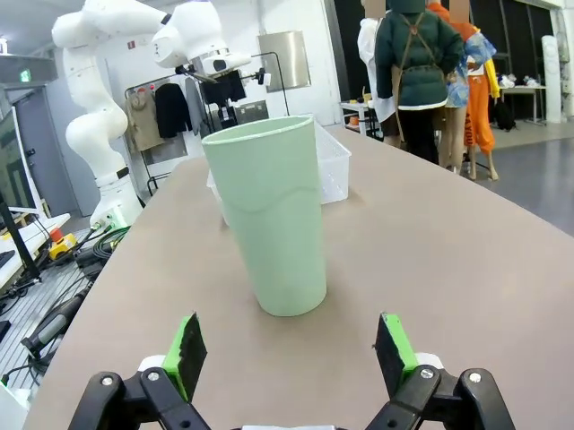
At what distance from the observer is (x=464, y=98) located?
1911 mm

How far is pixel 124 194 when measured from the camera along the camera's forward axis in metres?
0.904

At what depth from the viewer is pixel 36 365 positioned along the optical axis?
1.381 feet

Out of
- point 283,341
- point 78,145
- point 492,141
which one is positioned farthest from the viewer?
point 492,141

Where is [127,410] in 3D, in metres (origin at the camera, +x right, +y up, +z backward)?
(-0.052, -0.060, -0.085)

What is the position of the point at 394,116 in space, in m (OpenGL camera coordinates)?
(0.757, 0.786, -2.165)

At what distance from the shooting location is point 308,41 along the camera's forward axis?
3682 millimetres

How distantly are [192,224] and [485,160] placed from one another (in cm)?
332.5

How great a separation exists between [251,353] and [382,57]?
1.964 metres

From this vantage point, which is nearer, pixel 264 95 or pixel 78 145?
pixel 78 145

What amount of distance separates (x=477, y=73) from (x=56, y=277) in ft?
9.435

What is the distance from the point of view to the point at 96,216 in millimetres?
895

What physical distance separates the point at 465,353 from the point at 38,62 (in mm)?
4914

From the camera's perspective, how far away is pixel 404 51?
1644 mm

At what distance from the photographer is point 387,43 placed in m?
1.659

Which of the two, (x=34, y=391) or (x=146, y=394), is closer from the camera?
(x=146, y=394)

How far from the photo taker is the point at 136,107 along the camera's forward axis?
11.211ft

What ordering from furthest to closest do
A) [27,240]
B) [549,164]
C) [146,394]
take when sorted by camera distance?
[549,164] > [27,240] > [146,394]

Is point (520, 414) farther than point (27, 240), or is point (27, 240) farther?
point (27, 240)

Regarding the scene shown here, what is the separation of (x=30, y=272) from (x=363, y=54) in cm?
223.0

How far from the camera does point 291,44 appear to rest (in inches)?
142.88

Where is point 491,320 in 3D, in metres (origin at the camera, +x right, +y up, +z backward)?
(0.166, -0.076, -0.223)

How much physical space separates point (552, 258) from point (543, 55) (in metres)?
5.926
